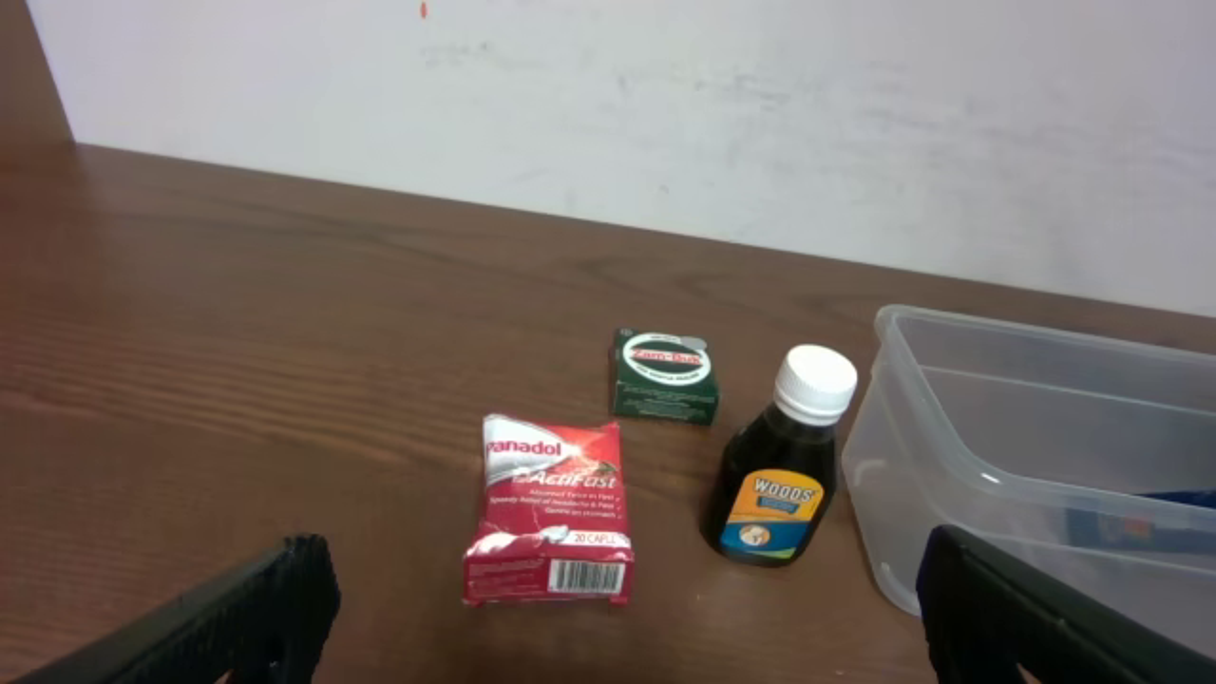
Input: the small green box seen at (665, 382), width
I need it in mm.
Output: 61 millimeters.
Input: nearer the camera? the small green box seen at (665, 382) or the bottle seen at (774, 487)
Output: The bottle.
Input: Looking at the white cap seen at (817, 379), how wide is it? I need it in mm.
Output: 29 millimeters.
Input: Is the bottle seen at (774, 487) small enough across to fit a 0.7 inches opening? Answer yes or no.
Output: No.
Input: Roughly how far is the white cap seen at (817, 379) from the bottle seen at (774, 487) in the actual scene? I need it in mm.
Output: 56 millimeters.
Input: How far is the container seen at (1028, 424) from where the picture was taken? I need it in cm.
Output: 35.7 centimeters.
